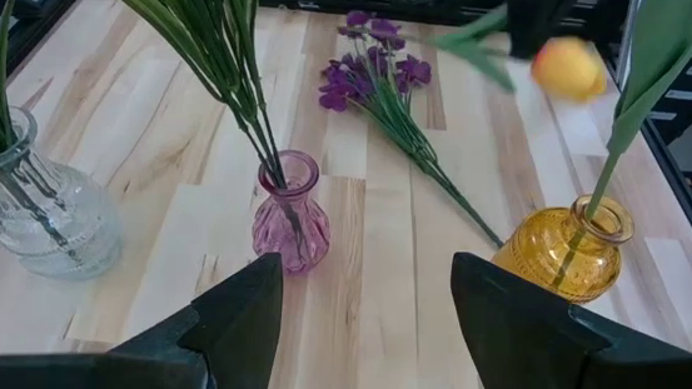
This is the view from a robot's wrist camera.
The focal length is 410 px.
Question: camera distance: pixel (238, 387) less than the purple vase seen at (289, 212)?
Answer: yes

Question: camera distance: pixel (49, 287) less than pixel (616, 325)?
Answer: no

Question: camera distance: pixel (434, 61) less than pixel (328, 237)?
Answer: no

Question: Looking at this photo, what's the depth of pixel (462, 184)? Use mm.
Answer: 410

Question: Between pixel (377, 101) and the purple vase seen at (289, 212), how far is it? Use mm.
Answer: 224

Question: Has pixel (377, 101) got more than 300 millimeters of space between it and the camera?
Answer: yes

